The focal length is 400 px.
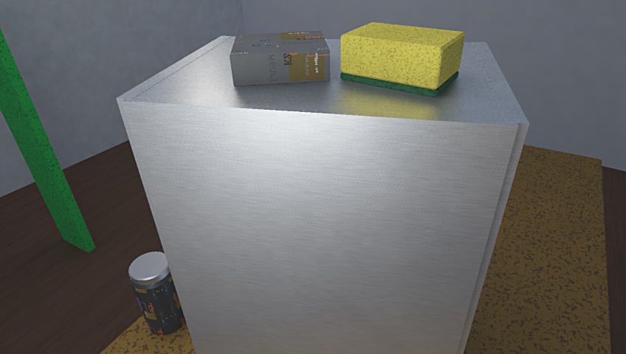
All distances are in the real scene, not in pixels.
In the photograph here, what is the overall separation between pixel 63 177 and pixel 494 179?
2057 millimetres

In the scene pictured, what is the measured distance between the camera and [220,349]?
506 mm

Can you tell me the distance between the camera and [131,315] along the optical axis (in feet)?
5.756

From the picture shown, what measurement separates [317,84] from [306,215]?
117mm

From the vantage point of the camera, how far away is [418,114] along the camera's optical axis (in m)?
0.291

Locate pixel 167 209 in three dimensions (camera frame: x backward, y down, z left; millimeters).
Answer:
(-390, 31, 142)

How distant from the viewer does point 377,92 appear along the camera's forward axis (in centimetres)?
33.1

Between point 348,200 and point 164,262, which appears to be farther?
point 164,262

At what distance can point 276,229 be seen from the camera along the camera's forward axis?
1.223 feet

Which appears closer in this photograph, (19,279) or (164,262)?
(164,262)

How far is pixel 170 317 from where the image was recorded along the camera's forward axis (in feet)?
2.238

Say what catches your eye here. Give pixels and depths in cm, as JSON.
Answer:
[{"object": "sponge", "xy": [401, 57], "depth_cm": 31.7}, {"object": "jar", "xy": [156, 293], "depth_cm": 64.4}, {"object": "box", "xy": [280, 58], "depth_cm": 34.3}]

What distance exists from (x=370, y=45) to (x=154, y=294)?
1.737 feet

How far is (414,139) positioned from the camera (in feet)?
0.963

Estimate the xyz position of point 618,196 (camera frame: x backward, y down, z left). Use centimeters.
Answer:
(-237.8, 11.7, -182.5)

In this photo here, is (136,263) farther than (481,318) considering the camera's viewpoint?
No

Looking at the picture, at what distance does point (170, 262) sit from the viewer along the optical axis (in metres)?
0.439

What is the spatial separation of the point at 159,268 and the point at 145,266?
0.084 feet
